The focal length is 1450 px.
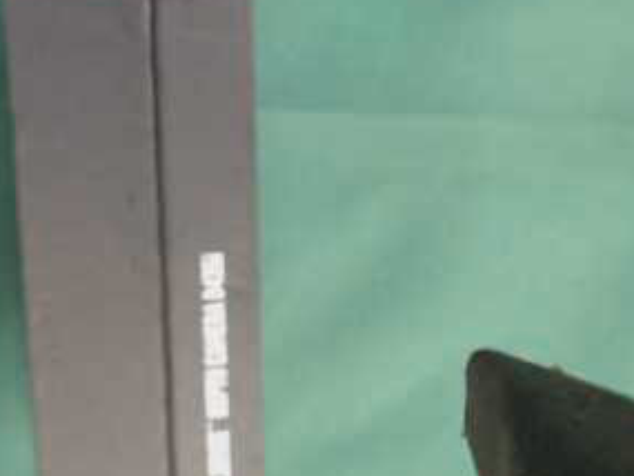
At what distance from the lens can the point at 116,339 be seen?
0.32 meters

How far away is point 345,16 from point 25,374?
0.14 m

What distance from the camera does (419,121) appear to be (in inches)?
15.98

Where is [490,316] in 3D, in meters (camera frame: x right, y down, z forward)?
(0.050, 0.023, 0.419)

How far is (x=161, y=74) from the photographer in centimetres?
30.6

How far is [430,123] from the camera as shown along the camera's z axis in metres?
0.41

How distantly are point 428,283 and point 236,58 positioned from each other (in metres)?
0.13

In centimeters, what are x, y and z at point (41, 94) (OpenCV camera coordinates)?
(-5.8, -3.0, 30.4)

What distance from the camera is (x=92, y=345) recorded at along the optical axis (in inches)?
12.47

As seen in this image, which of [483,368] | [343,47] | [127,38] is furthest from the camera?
[343,47]

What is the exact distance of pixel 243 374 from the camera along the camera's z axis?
32.2cm

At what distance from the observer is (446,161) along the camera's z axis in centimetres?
40.9

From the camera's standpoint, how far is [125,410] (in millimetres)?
320

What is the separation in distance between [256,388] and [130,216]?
0.05 meters

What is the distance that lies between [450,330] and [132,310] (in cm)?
13.0

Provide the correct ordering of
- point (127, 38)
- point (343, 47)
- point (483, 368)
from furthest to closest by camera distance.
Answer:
point (343, 47) → point (127, 38) → point (483, 368)

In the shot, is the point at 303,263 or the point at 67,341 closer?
the point at 67,341

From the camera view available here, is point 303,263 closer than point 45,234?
No

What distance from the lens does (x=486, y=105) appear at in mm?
406

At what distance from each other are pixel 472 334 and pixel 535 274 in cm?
2.4

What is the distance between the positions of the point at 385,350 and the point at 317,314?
0.075ft

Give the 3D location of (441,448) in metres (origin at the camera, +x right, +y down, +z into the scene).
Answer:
(0.037, 0.062, 0.426)

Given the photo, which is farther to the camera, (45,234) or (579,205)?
(579,205)
